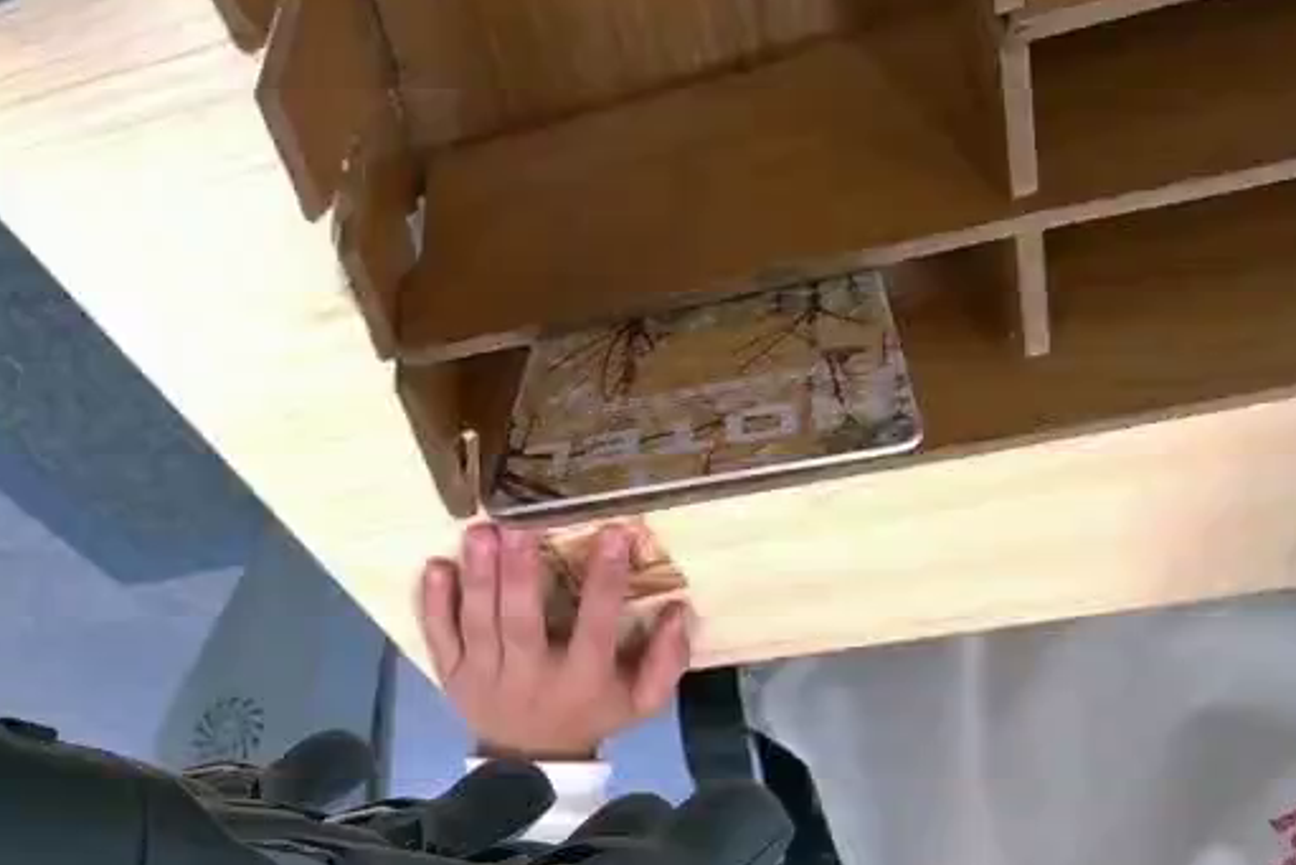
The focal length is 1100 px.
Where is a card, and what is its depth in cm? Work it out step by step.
Location: (706, 391)
Edge pixels: (507, 431), (904, 357)
Size in the image = √((904 - 507)² + (431 - 357)²) = 404 px
True size ≈ 5.5 cm
Depth = focal length × true size / size in the image = 1100 × 5.5 / 404 = 15.0 cm
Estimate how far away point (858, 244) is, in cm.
16.7
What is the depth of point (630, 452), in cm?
14.7
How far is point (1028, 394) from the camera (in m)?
0.18
